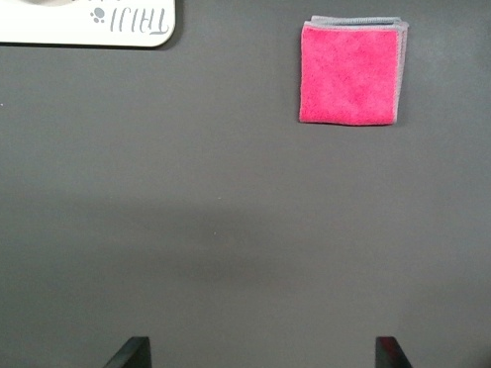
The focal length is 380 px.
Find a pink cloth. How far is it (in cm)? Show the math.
Location: (351, 55)
Opposite edges: (353, 125), (354, 19)
Size in pixels = √((354 − 353)² + (125 − 19)²) = 106 px
Actual size ≈ 12.4 cm
Distance = focal length × actual size / size in pixels = 380 × 12.4 / 106 = 44.5 cm
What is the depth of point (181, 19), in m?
0.485
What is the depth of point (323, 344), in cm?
57.7
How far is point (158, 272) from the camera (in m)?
0.582
